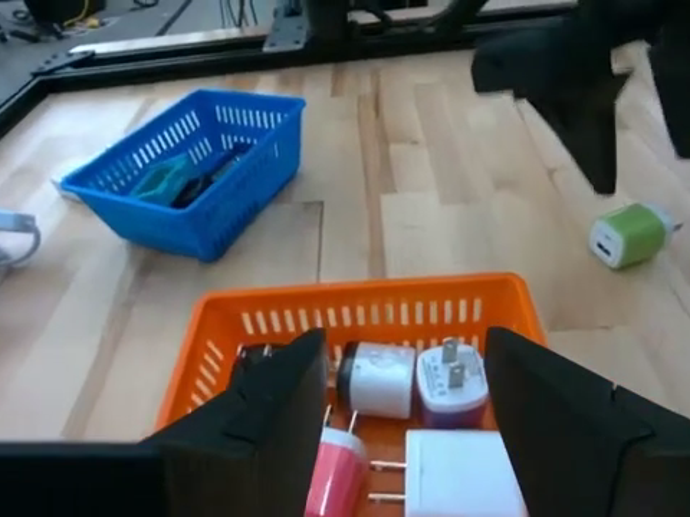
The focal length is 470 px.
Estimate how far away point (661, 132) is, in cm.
38.6
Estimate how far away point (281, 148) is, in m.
0.354
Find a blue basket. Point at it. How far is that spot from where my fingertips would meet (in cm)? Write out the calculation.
Where the fingertips would meet: at (411, 344), depth: about 11.0 cm
Blue basket: at (214, 121), depth: about 40.8 cm
Forward = object depth - fingertip depth = 40.8 - 11.0 = 29.8 cm
Right of the fingertips: about -14.5 cm
Down from the fingertips: about -14.4 cm
Total distance = sqrt(forward^2 + right^2 + down^2) = sqrt(29.8^2 + (-14.5)^2 + (-14.4)^2) = 36.1 cm
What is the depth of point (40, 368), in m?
0.269
